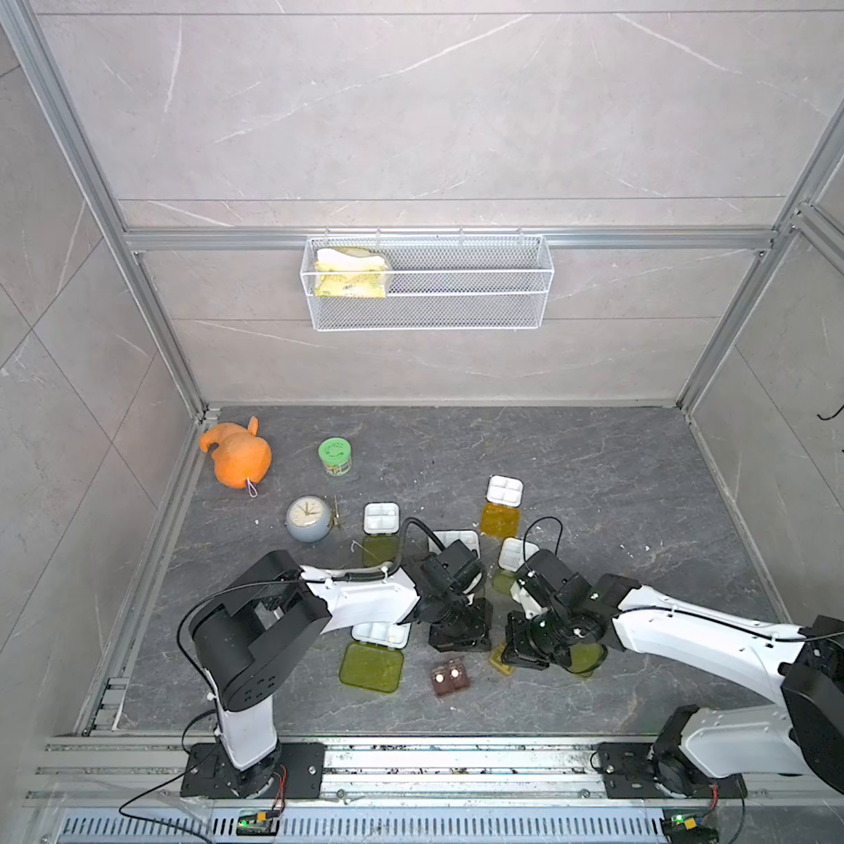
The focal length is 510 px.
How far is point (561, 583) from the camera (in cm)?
67.9
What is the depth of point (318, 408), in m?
1.23
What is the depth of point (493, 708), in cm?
81.0
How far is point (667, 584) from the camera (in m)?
0.95
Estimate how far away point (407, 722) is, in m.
0.80
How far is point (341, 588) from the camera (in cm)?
54.1
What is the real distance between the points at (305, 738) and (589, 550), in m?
0.60
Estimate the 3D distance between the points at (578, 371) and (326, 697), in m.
0.87
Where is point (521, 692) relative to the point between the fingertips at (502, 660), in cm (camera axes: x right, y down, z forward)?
3.1, 5.2, 0.1
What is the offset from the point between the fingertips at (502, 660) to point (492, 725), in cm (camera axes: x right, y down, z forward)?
-2.0, 8.9, -3.0
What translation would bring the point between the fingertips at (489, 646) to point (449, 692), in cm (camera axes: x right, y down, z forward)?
-6.9, 6.0, -3.4
